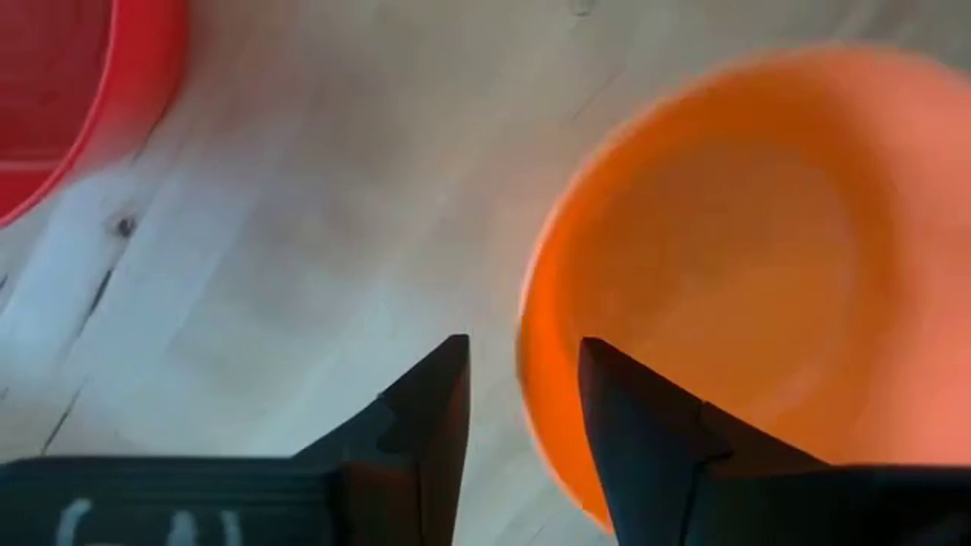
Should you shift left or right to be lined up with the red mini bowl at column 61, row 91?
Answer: left
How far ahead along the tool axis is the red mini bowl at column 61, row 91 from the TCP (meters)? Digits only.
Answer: 0.040
